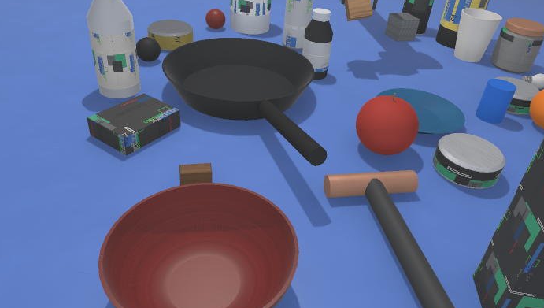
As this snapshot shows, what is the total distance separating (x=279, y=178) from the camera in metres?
0.520

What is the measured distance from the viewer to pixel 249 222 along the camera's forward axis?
41.8cm

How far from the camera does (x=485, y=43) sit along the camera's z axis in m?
0.857

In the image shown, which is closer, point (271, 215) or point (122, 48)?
point (271, 215)

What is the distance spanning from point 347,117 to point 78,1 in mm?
740

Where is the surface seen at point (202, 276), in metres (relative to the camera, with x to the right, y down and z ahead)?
(-0.063, 0.111, 0.391)

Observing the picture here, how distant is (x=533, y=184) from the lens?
1.059 feet

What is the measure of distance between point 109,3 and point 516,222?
1.809 feet

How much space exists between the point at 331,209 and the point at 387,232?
7.2 centimetres

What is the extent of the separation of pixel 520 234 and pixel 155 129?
1.409 feet

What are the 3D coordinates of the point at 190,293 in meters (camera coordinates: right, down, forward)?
(-0.071, 0.121, 0.376)

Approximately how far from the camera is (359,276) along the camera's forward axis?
406 mm

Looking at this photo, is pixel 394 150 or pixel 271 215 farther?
pixel 394 150

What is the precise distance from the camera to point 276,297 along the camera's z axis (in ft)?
1.044

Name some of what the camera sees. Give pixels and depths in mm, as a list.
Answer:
- block (195, 173): 482 mm
- can (420, 0): 946 mm
- bulb (537, 80): 781 mm
- cup (475, 33): 843 mm

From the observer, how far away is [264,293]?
0.368 metres

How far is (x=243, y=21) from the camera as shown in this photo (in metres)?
0.903
